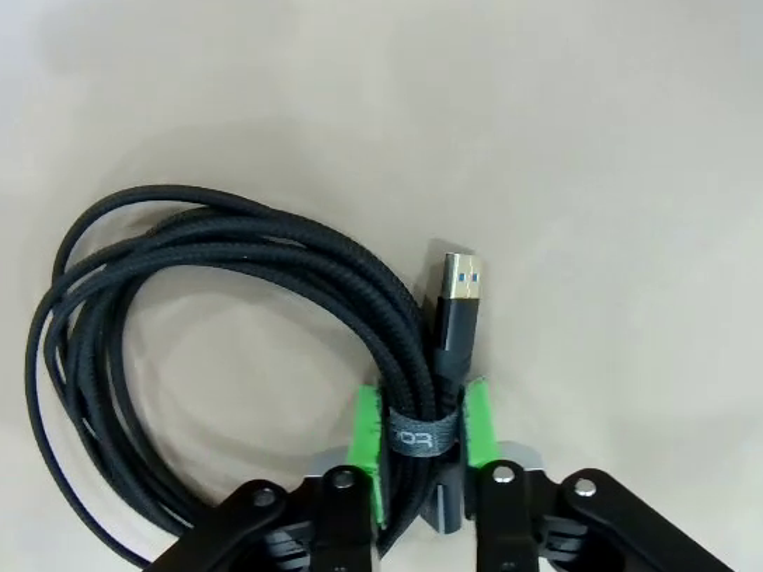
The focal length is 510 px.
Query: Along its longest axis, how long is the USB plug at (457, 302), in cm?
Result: 3.4 centimeters
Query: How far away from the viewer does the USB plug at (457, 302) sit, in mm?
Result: 132 millimeters
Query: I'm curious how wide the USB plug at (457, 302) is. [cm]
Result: 1.1 centimeters
